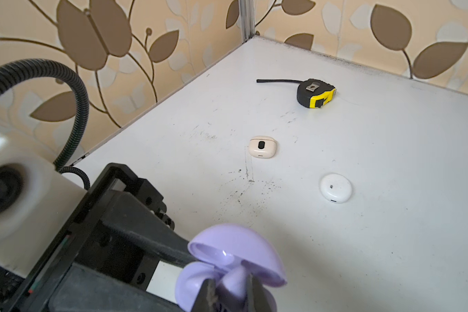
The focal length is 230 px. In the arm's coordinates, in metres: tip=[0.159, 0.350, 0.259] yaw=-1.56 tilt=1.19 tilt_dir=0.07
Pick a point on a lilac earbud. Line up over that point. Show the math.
Lilac earbud: at (234, 253)
Spot straight below the gripper: (228, 292)
Error right in the image ≈ 0.003 m
Error up in the image ≈ 0.013 m
Image right, in the arm's axes = (cos(yaw), sin(yaw)) = (cos(-1.56), sin(-1.56)) = (0.011, -1.000)
Image up, in the arm's axes = (-sin(yaw), cos(yaw)) = (1.000, 0.011)
Move = error right * image right + error up * image up = 0.003 * (0.011, -1.000) + 0.013 * (1.000, 0.011) = (0.013, -0.003) m
Target = tip + move = (0.159, 0.350) + (0.013, -0.003) = (0.172, 0.347) m
Length of the move = sqrt(0.013^2 + (-0.003)^2) = 0.013 m
Lined up before the move (within 0.02 m)? 0.013 < 0.02, so yes
